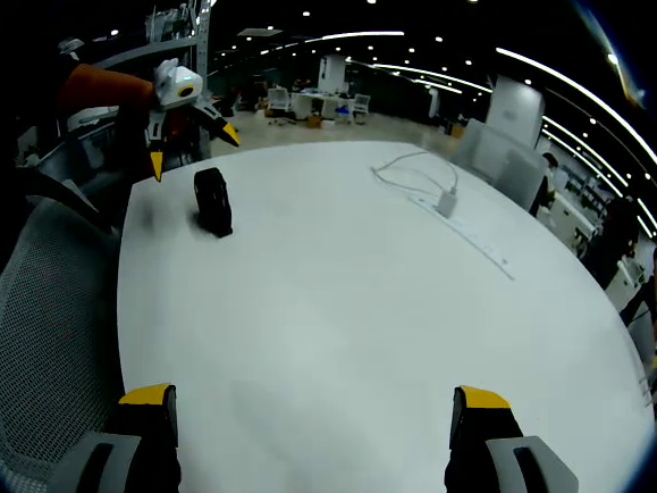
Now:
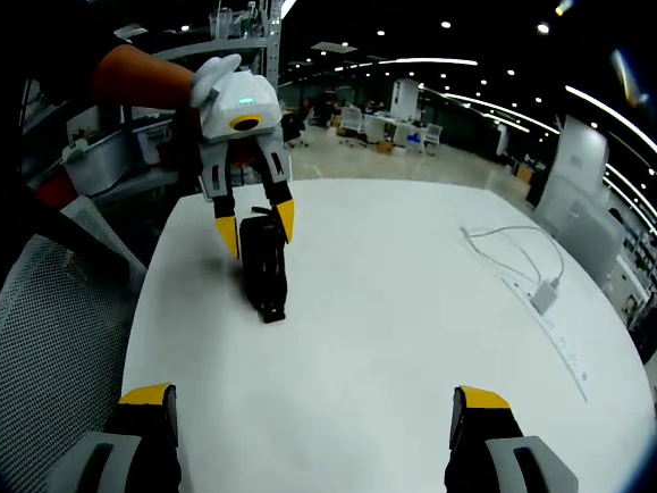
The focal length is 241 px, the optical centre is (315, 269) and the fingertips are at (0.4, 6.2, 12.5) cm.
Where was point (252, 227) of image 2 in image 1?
[204, 175]
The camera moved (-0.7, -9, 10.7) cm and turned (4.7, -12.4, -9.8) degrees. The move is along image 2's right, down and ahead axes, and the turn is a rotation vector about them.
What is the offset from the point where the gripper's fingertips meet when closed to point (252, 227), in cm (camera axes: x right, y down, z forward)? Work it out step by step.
Same point in image 1: (204, 175)
Lens distortion: too large to triangulate
Estimated depth ~ 23.7 cm
Right of the camera ~ -6.4 cm
Down from the camera ~ -4.3 cm
Offset = (right, down, depth) - fingertips = (-6.4, -4.3, 23.7) - (0.4, 6.2, 12.5) = (-6.8, -10.5, 11.2) cm
Between the fingers? no
